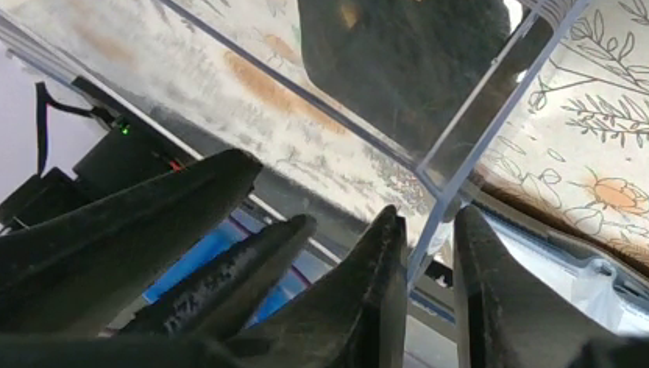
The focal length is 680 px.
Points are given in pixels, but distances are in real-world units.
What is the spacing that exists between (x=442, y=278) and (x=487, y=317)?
311 millimetres

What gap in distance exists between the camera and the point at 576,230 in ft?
0.73

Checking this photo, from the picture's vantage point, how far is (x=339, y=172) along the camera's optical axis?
349 mm

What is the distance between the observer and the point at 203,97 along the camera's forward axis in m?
0.40

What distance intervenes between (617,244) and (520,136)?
2.03 inches

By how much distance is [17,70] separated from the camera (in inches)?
32.96

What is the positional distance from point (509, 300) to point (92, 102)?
608 millimetres

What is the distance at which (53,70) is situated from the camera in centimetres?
69.6

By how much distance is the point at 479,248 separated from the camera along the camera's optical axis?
11.1 centimetres

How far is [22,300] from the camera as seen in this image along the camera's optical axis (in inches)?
4.35

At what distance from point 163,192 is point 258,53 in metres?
0.17

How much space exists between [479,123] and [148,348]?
11.5cm

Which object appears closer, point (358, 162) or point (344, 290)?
point (344, 290)

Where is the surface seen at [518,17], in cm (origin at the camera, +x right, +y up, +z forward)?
(3.3, 2.8, 10.8)

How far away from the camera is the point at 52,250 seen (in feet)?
0.37

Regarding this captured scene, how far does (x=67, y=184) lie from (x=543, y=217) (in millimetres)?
436

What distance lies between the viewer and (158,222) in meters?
0.13

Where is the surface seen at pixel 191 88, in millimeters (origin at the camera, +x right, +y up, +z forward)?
(-76, 57, 408)

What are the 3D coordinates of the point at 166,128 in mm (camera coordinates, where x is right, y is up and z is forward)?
(-124, 46, 566)
